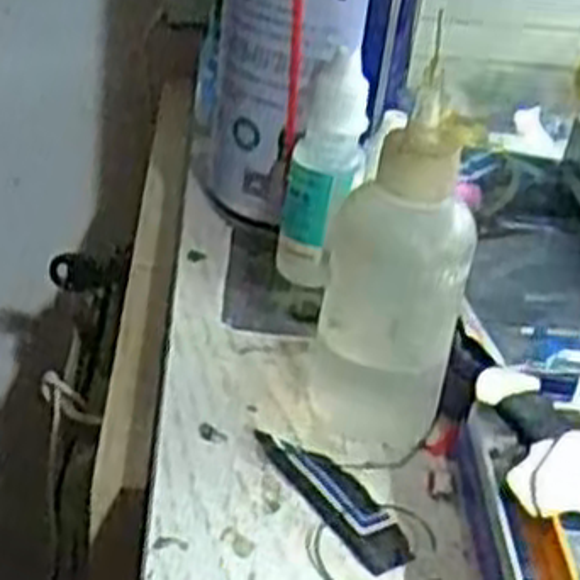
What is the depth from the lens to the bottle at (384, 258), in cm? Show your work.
Edge pixels: (442, 9), (363, 441)
Physical size across the view ~ 11.4 cm
Apparent size = sqrt((442 - 363)**2 + (441 - 9)**2) = 439 px
Focal length ~ 1220 px
Depth = focal length * physical size / apparent size = 1220 * 11.4 / 439 = 31.7 cm
